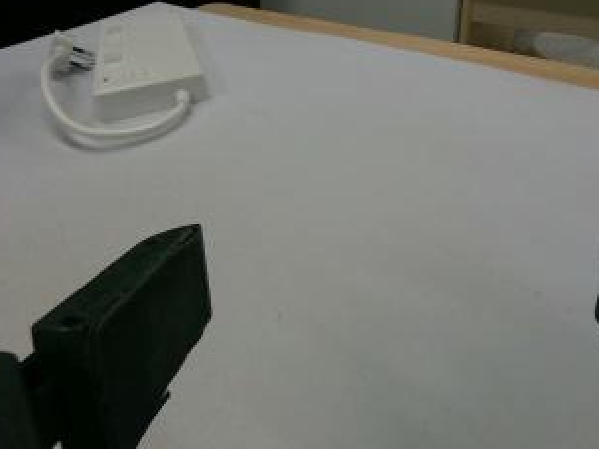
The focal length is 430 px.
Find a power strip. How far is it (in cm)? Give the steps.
Pixel: (148, 67)
Edges: (96, 74), (194, 51)
Span in pixels = sqrt((194 - 96)^2 + (74 - 51)^2) = 101 px
Real span ≈ 8.3 cm
Distance = focal length * real span / span in pixels = 430 * 8.3 / 101 = 35.3 cm
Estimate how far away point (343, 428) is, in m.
0.156
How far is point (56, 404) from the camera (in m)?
0.061
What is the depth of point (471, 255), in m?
0.218
